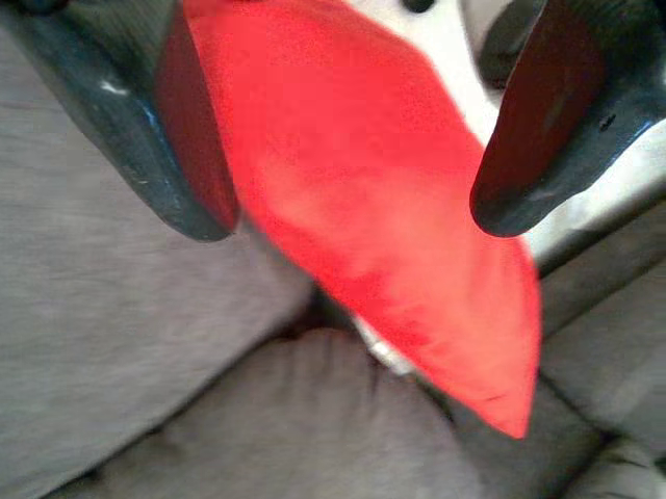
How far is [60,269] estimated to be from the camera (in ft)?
0.683

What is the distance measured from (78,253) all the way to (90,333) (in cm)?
5.2

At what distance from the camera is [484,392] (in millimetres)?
290

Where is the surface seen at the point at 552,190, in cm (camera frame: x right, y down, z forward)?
(3.9, -1.0, 7.4)

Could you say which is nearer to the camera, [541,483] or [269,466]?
[269,466]

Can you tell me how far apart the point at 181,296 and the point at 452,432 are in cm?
23.2

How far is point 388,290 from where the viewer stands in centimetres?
21.0

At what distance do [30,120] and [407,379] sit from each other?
281mm

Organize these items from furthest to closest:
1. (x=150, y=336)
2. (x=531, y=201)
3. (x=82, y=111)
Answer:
(x=150, y=336) → (x=531, y=201) → (x=82, y=111)

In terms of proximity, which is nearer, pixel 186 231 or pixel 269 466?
pixel 186 231

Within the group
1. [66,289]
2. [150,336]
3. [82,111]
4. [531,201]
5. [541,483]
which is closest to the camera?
[82,111]

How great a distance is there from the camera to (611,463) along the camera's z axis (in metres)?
0.818

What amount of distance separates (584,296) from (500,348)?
33.01 inches

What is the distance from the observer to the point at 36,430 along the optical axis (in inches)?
10.00

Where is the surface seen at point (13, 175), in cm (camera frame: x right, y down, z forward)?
(-14.4, -3.3, 18.2)

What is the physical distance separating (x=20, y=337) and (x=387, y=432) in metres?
0.224

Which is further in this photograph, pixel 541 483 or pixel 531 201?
pixel 541 483

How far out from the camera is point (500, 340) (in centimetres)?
25.3

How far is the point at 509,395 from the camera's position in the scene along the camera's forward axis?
1.006 ft

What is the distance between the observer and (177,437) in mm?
289

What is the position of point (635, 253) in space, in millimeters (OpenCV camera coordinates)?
(699, 12, 955)

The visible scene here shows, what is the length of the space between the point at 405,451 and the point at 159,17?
289mm

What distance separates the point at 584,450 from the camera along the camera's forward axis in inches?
33.22
